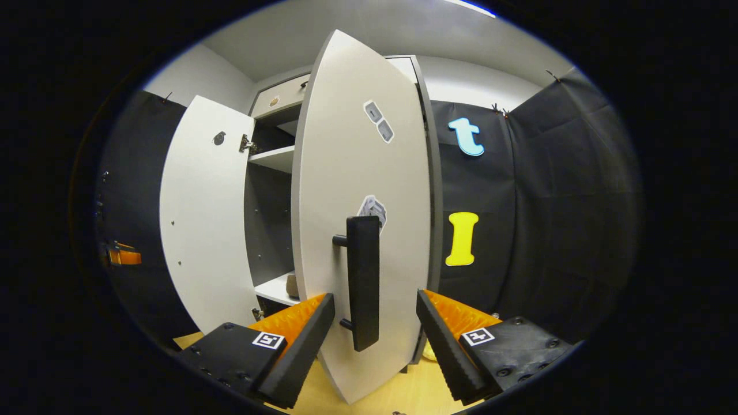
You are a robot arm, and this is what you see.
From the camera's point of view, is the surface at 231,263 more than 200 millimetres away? Yes.
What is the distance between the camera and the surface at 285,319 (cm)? About 8.8 centimetres.
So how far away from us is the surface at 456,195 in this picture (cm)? About 95.7 centimetres.
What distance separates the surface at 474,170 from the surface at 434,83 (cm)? About 84.7 centimetres.
